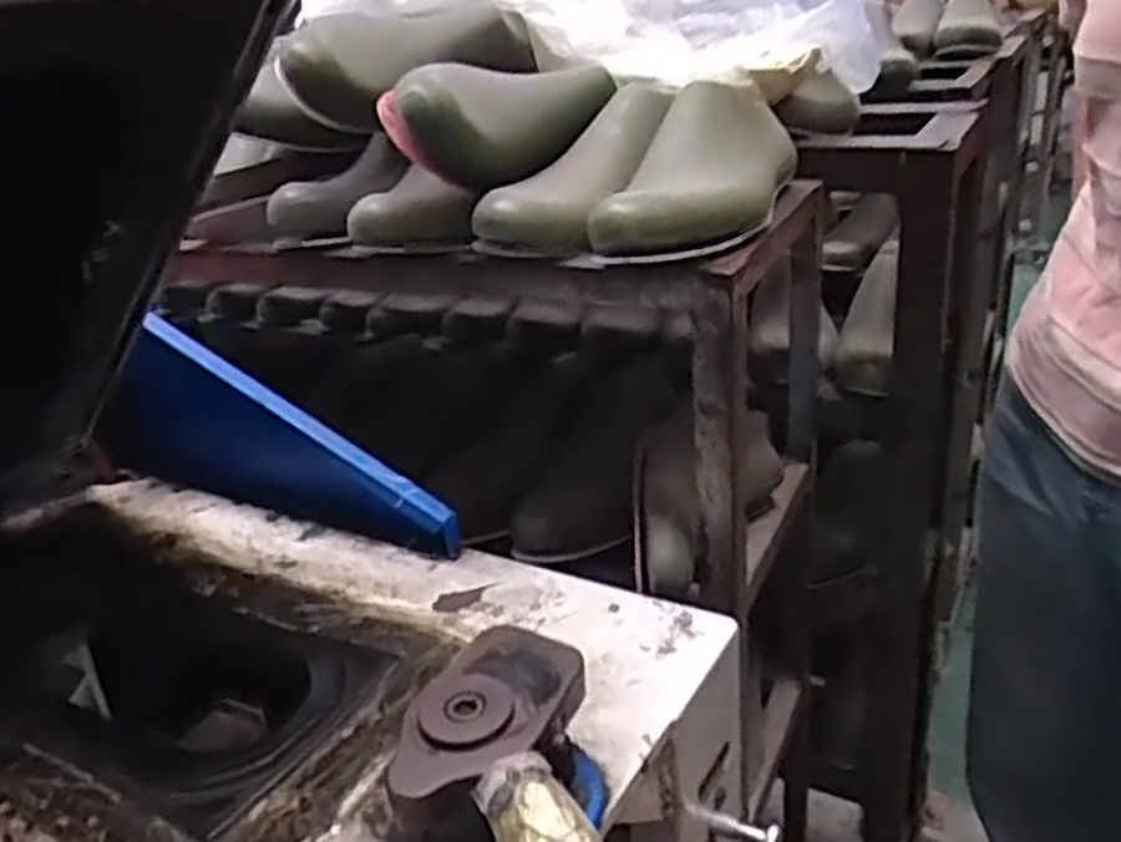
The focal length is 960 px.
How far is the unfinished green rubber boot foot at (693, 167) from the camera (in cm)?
63.7
